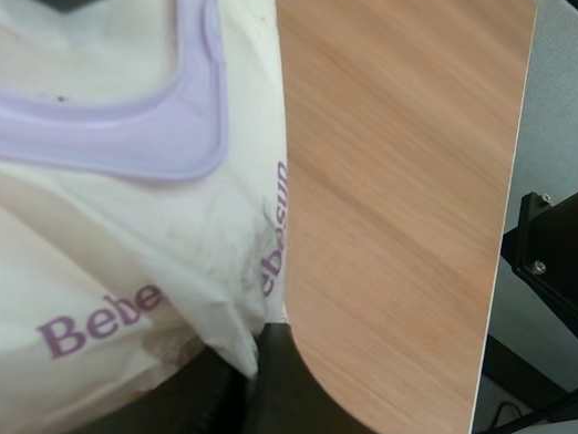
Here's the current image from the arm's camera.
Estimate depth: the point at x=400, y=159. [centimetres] 25.2cm
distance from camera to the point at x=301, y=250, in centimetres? 18.8cm
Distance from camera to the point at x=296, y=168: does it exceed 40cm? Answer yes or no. no
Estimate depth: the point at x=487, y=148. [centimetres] 30.4cm
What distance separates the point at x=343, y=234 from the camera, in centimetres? 20.4cm
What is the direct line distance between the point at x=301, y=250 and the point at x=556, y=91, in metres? 0.629m
